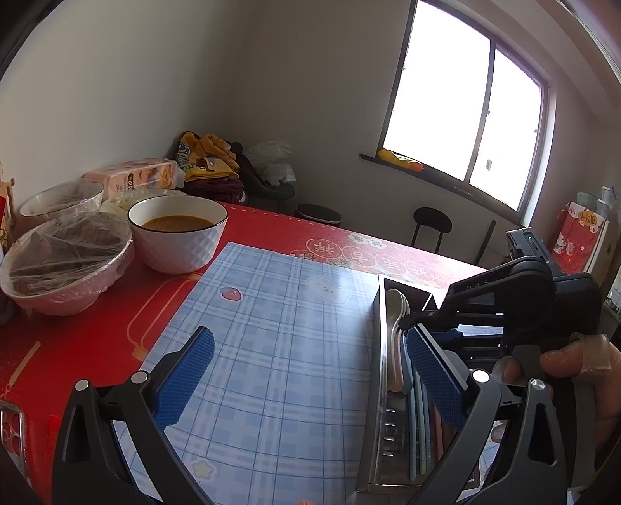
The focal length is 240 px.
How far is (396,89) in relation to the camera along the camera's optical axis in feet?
3.382

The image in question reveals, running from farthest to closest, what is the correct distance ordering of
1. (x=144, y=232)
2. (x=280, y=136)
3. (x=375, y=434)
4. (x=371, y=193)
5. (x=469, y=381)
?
(x=371, y=193), (x=280, y=136), (x=144, y=232), (x=375, y=434), (x=469, y=381)

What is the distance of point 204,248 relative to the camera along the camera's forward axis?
0.927 feet

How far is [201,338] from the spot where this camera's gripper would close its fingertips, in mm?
60

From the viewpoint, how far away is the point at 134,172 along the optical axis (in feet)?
1.380

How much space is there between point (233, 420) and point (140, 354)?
10.7 cm

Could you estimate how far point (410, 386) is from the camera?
0.202 m

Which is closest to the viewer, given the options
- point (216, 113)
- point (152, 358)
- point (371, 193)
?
point (152, 358)

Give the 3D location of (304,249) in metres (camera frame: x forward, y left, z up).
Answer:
(0.448, 0.007, 0.017)

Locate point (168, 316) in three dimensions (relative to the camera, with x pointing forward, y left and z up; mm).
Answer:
(221, 152, -62)

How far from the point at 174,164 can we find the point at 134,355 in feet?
1.863

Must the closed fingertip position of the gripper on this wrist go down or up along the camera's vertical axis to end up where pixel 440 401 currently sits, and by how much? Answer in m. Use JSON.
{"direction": "down", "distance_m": 0.019}

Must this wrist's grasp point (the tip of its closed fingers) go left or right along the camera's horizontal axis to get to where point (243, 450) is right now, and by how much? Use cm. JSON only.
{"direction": "left", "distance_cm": 4.7}

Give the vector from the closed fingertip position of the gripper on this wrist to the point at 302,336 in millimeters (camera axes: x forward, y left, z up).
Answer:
(120, 7, -50)

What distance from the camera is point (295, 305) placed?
0.972 ft

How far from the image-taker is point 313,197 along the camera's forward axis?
125.6 cm

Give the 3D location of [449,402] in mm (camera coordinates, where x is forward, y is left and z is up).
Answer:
(62, -50, -51)

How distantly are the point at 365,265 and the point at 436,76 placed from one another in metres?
1.460

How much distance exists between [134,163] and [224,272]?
465 mm

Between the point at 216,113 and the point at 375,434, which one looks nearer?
the point at 375,434

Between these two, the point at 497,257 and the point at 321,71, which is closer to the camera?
the point at 321,71

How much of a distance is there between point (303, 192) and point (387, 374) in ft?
3.756

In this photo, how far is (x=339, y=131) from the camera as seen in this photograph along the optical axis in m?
1.110

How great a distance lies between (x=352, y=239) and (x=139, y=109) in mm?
716

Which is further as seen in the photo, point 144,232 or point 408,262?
point 408,262

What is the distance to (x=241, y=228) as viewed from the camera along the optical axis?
0.462 m

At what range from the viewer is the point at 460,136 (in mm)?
1175
